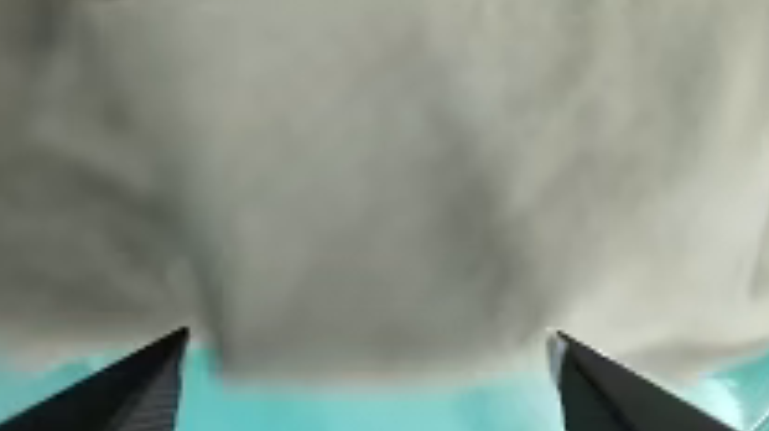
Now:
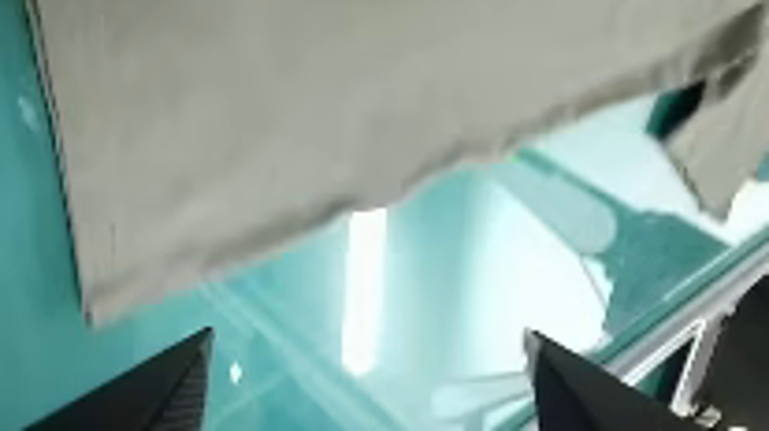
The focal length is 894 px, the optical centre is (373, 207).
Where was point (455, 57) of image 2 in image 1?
out of view
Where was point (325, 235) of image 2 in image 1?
out of view
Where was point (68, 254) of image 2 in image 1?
out of view
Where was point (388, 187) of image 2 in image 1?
out of view
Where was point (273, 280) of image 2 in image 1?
out of view
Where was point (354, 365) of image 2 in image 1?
out of view
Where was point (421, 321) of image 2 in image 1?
out of view
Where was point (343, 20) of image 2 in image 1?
out of view
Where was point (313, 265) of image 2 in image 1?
out of view
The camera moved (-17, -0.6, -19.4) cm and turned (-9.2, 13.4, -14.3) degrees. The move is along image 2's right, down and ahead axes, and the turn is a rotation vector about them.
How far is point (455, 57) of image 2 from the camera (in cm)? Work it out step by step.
Same point in image 1: out of view, so can't triangulate
Estimated depth: about 35.8 cm
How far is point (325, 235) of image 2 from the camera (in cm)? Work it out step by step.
Same point in image 1: out of view, so can't triangulate
Estimated depth: about 35.8 cm
